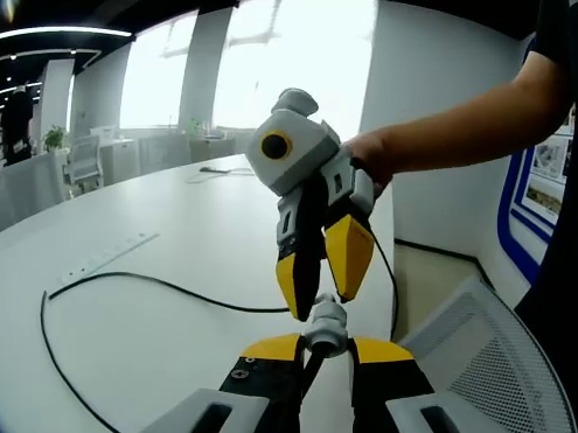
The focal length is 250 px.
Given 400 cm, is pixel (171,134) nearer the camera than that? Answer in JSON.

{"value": true}

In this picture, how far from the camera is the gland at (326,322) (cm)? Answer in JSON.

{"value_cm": 10.9}

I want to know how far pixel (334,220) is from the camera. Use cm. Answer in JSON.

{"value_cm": 16.4}

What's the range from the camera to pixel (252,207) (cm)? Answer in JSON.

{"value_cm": 84.3}

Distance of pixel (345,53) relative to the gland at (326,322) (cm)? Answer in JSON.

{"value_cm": 271.8}

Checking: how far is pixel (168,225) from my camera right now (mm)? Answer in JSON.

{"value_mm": 643}

